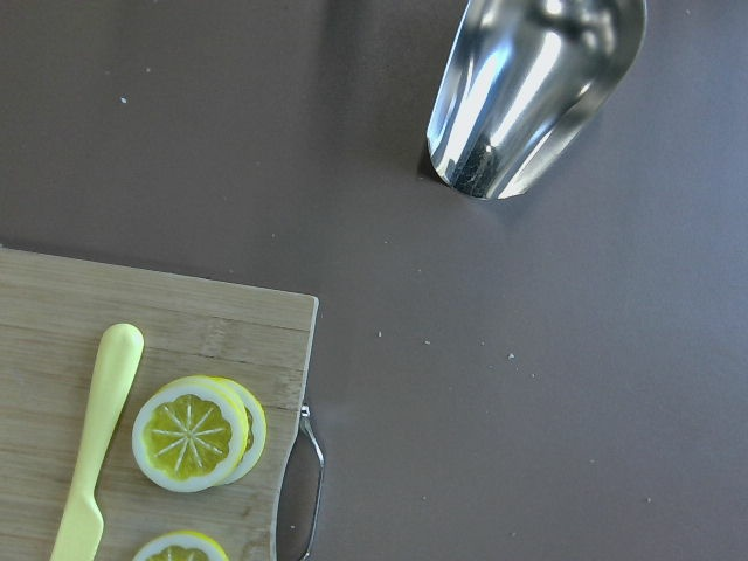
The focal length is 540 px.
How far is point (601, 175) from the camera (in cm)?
33.5
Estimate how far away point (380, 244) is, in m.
0.326
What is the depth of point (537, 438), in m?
0.327
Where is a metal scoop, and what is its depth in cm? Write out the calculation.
Location: (532, 94)
Edge pixels: (447, 63), (596, 110)
Apparent size = sqrt((596 - 447)**2 + (110 - 63)**2) = 156 px
Physical size ~ 9.4 cm
Depth = focal length * physical size / apparent size = 540 * 9.4 / 156 = 32.5 cm
